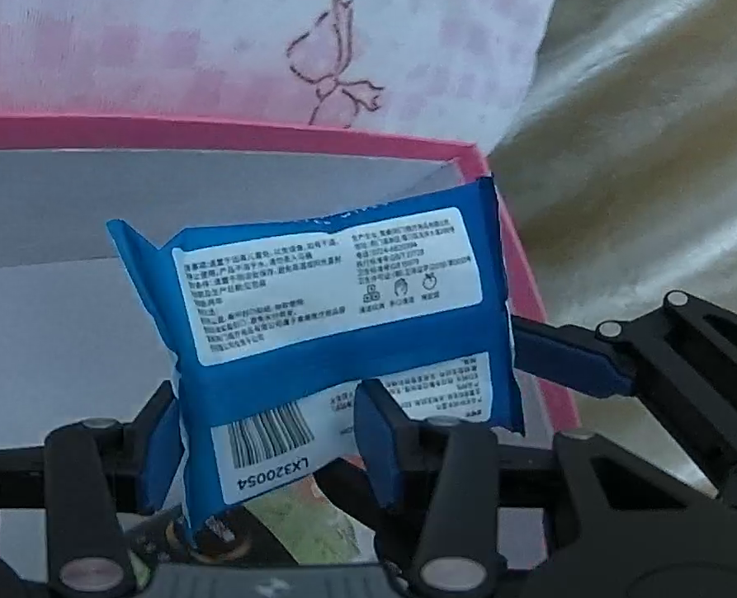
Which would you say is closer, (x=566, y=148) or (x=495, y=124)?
(x=495, y=124)

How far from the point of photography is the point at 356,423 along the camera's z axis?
0.142m

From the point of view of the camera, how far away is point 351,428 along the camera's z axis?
0.159 metres

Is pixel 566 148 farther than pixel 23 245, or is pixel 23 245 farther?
pixel 566 148

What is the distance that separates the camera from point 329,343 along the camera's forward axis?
0.522 feet

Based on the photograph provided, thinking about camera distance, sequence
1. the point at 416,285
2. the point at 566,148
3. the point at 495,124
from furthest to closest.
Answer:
the point at 566,148
the point at 495,124
the point at 416,285

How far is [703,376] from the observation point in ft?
0.538

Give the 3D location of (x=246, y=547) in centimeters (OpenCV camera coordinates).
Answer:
(-3.6, 7.9, 18.2)

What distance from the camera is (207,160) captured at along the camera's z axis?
19.0 centimetres

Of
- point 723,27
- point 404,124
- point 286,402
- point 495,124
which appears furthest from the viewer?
point 723,27

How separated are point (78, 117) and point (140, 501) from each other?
0.101 meters

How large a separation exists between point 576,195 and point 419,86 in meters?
0.371

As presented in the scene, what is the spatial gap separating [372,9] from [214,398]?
0.211 m

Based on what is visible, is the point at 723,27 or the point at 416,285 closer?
the point at 416,285

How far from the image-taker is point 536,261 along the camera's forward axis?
64.7cm

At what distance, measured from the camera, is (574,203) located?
63.8 centimetres

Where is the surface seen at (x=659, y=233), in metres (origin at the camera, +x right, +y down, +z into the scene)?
(0.282, -0.057, 0.546)

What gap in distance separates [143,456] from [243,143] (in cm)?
11.9

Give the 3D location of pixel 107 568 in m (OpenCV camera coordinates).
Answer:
(-0.028, 0.031, 0.059)

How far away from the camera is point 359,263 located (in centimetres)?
16.6

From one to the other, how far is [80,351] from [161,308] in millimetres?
112

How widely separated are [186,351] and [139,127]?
0.068 m

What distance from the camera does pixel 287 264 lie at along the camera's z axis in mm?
157
